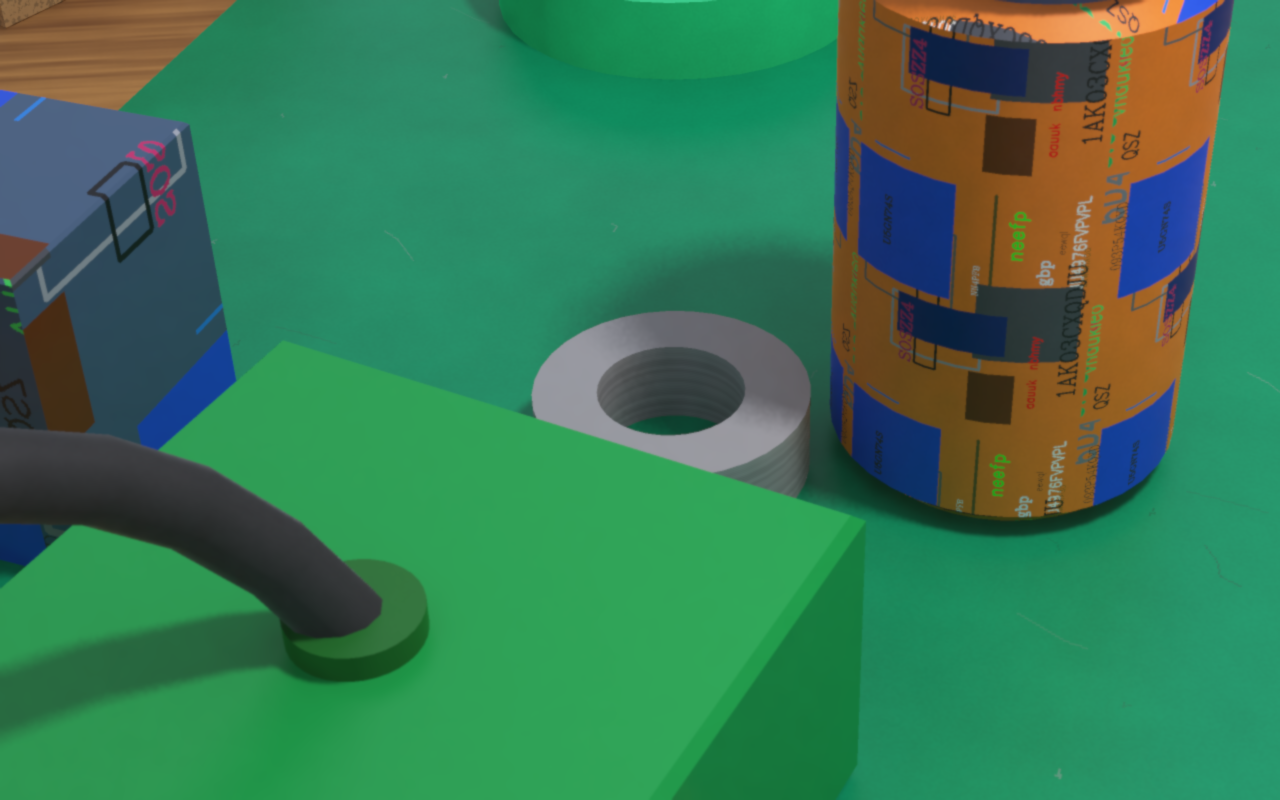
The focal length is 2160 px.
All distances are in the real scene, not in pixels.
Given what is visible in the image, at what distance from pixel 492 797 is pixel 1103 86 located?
0.562 ft

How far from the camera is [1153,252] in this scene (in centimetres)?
41.5

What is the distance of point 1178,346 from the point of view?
0.443m

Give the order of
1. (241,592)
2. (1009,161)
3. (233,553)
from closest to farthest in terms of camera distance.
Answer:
(233,553)
(241,592)
(1009,161)

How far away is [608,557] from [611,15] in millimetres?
286

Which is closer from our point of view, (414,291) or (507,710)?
(507,710)

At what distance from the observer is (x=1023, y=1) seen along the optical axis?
15.02 inches

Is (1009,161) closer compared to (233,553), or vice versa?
(233,553)

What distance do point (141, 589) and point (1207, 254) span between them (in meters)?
0.294

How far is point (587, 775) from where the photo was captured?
0.315 m

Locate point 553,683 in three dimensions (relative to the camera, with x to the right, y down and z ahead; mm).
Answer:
(-13, 44, 331)

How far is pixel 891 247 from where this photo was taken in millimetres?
422

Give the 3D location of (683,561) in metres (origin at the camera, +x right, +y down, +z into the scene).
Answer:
(0.007, 0.026, 0.353)

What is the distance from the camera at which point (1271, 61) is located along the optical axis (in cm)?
61.1

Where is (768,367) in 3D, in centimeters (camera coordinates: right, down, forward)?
(2.8, -0.7, 46.9)

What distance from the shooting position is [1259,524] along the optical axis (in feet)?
1.478

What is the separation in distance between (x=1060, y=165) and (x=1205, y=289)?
0.139m

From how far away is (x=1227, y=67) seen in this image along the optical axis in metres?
0.609

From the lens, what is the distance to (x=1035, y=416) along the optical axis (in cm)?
43.0

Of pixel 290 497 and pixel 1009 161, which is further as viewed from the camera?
pixel 1009 161

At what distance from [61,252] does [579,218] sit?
0.171 metres

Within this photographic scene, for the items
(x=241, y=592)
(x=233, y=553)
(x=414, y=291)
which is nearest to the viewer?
(x=233, y=553)

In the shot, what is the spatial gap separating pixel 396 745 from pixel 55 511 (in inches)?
2.50
